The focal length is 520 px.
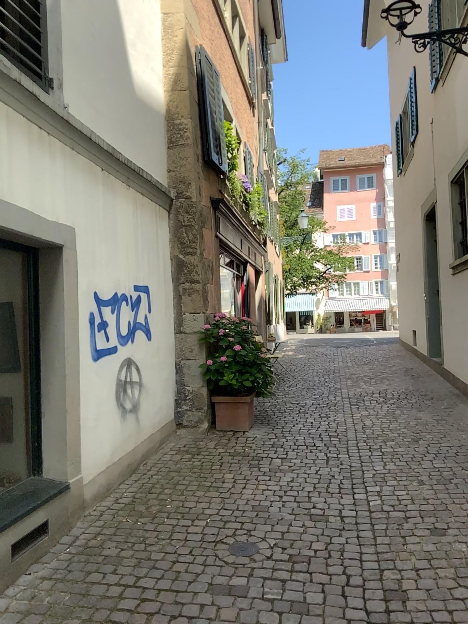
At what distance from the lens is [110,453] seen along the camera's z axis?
4.12 m

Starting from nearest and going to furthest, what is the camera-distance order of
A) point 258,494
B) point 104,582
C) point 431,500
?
point 104,582 → point 431,500 → point 258,494

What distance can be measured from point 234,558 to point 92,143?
10.2 ft

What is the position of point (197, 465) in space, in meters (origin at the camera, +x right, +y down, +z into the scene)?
(-0.34, 1.41, 4.70)

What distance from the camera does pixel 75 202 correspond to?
146 inches

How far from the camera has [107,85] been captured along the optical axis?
449 centimetres

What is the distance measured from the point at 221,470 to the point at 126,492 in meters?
0.88

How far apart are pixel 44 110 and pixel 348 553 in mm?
3324

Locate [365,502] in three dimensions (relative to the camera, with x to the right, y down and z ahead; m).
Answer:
(0.96, 1.40, 3.80)

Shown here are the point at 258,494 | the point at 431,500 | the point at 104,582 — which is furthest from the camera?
the point at 258,494

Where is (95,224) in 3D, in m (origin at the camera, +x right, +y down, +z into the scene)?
(-1.09, -0.67, 4.03)

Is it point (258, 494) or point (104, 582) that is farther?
point (258, 494)

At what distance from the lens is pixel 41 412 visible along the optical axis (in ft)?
11.7

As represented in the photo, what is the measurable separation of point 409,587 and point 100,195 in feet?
11.2

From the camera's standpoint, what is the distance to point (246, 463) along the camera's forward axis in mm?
4750

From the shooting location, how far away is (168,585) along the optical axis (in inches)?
109

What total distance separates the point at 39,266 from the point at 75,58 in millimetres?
1593

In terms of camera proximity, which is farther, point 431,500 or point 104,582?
point 431,500

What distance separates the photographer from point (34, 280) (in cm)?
361

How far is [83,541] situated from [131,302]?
81.9 inches

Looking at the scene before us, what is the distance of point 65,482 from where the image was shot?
3.48 metres

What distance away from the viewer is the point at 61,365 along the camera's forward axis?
3529 mm
